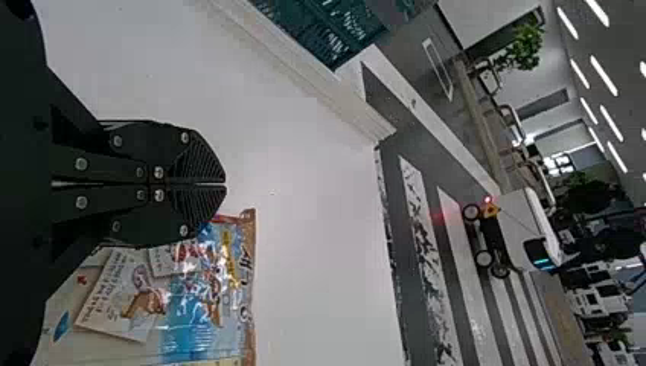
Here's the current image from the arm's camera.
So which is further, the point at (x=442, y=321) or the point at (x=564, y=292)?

the point at (x=564, y=292)

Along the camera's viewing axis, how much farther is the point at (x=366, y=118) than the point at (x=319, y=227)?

approximately 0.17 meters

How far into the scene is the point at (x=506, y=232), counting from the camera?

approximately 3.22 meters

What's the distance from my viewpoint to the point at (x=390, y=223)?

approximately 2.21 meters

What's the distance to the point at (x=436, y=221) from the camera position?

approximately 2.90 meters

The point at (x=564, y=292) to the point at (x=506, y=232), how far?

approximately 5.51 meters

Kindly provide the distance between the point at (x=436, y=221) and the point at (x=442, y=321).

approximately 0.90 meters

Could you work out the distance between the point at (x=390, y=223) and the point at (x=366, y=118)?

approximately 1.73 meters

